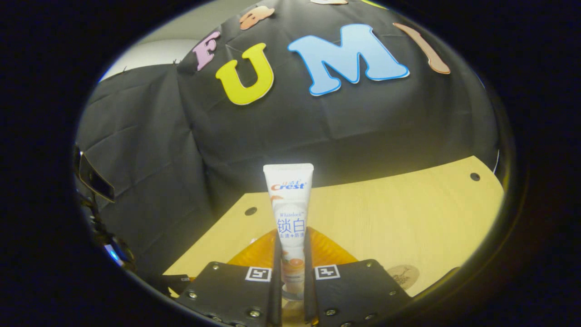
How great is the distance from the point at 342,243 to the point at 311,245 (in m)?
0.208

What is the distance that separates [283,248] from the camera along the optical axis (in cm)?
11.6

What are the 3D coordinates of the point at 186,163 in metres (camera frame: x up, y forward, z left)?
(0.022, 0.604, 0.533)

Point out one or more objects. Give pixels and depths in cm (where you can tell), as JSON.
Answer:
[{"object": "round brown coaster", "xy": [404, 275]}, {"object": "tube", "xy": [290, 204], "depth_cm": 11.1}]

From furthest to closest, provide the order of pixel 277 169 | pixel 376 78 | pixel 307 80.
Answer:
pixel 307 80 > pixel 376 78 > pixel 277 169

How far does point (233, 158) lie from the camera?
24.40 inches

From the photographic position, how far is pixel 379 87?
31.0 cm

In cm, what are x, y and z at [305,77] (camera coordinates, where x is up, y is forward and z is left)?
(34.0, 39.8, -4.9)

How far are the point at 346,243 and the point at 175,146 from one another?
846 mm

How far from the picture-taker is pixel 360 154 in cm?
43.9

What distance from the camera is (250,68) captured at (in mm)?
444

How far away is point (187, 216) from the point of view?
68.1 centimetres

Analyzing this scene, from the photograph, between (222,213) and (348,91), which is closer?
(348,91)

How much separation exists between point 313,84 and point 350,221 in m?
0.468

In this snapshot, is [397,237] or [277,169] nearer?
[277,169]

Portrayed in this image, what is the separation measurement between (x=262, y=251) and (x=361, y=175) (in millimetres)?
464

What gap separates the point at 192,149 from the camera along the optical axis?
25.04 inches

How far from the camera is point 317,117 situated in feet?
1.474
